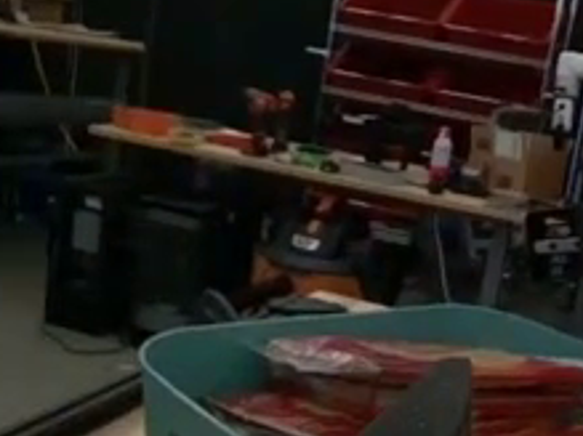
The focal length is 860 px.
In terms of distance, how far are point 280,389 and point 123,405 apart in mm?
246

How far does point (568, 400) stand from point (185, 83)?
4.30m

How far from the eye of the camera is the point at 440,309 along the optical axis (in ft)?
1.82

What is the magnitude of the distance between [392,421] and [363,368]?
331 mm

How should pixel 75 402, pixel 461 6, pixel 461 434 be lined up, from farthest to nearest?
pixel 461 6 → pixel 75 402 → pixel 461 434

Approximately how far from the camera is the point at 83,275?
312.7cm

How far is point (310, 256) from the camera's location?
281.2 cm

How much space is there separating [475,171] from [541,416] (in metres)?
2.74

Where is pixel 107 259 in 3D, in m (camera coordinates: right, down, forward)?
(-0.588, 0.141, 3.065)

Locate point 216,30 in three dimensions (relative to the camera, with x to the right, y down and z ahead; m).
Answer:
(-0.348, -0.952, 4.600)

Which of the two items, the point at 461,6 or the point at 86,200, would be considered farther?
the point at 461,6

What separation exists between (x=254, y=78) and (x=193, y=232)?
1.75 m

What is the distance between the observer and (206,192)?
10.688 ft

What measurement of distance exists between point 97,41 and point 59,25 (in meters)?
0.17

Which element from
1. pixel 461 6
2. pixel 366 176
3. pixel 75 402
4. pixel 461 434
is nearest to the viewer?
pixel 461 434

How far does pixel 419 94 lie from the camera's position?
3808mm

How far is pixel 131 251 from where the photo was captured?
304.7 cm

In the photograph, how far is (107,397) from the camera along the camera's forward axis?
628 mm

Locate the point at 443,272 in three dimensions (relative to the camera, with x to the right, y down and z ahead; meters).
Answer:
(0.583, 0.207, 3.255)

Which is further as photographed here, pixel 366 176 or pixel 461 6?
pixel 461 6

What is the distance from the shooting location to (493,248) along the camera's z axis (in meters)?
3.10

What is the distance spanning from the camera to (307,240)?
9.466ft
